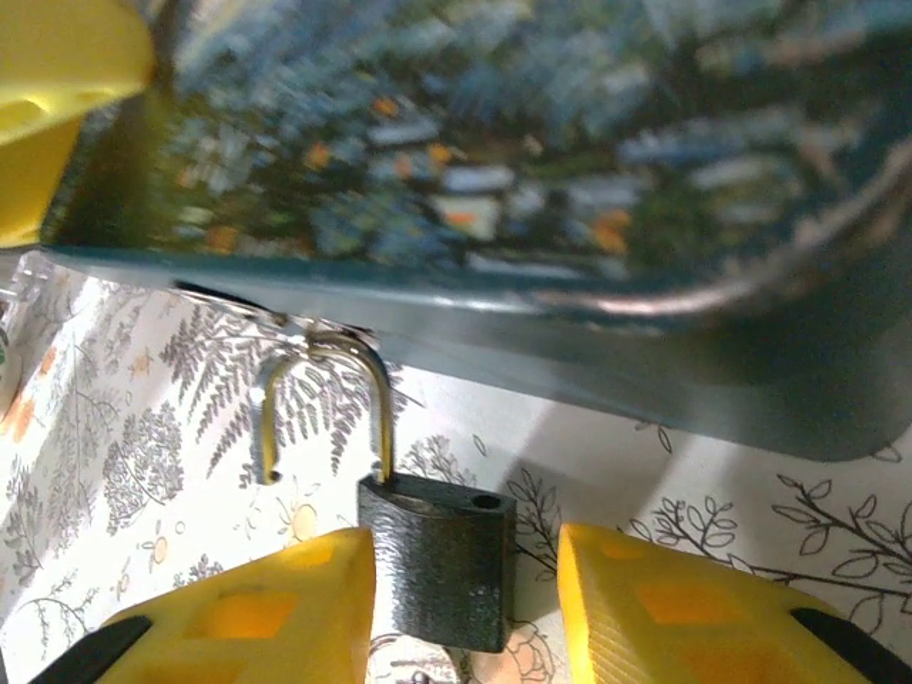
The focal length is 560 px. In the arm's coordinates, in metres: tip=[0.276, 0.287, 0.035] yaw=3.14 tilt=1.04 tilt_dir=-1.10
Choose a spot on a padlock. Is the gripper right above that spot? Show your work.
Padlock: at (435, 563)
Spot straight below the gripper: (496, 555)
Offset right in the image: about -0.012 m
Offset up in the image: about -0.001 m
Image right, in the arm's axes = (cos(yaw), sin(yaw)) = (cos(3.14), sin(3.14)) = (-1.000, 0.002)
Image up, in the arm's axes = (-sin(yaw), cos(yaw)) = (-0.002, -1.000)
Move = offset right * image right + offset up * image up = -0.012 * (-1.000, 0.002) + (-0.001) * (-0.002, -1.000) = (0.012, 0.001) m
Goal = tip + move = (0.276, 0.287) + (0.012, 0.001) = (0.288, 0.288) m
Length of the move = sqrt(0.012^2 + 0.001^2) = 0.012 m
Lined up (within 0.02 m)? 0.012 < 0.02, so yes
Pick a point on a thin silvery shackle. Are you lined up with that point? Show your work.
Thin silvery shackle: at (321, 406)
Spot straight below the gripper: (496, 555)
Offset right in the image: about -0.070 m
Offset up in the image: about 0.046 m
Image right, in the arm's axes = (cos(yaw), sin(yaw)) = (cos(3.14), sin(3.14)) = (-1.000, 0.002)
Image up, in the arm's axes = (-sin(yaw), cos(yaw)) = (-0.002, -1.000)
Move = offset right * image right + offset up * image up = -0.070 * (-1.000, 0.002) + 0.046 * (-0.002, -1.000) = (0.070, -0.046) m
Goal = tip + move = (0.276, 0.287) + (0.070, -0.046) = (0.346, 0.241) m
Length of the move = sqrt(0.070^2 + (-0.046)^2) = 0.084 m
Lined up (within 0.02 m)? 0.084 >= 0.02, so no
